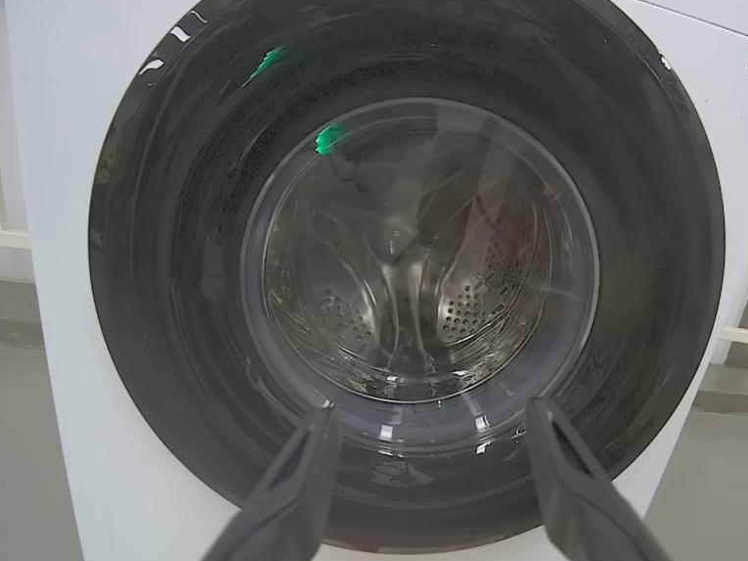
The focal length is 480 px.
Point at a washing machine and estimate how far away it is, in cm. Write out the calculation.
Pixel: (401, 197)
Edge pixels: (42, 317), (719, 317)
Size in the image = 719 - 42 = 677 px
Actual size ≈ 49.1 cm
Depth = focal length · actual size / size in the image = 480 · 49.1 / 677 = 34.8 cm
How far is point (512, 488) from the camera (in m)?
0.418
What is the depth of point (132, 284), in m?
0.298
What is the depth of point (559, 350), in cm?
41.5
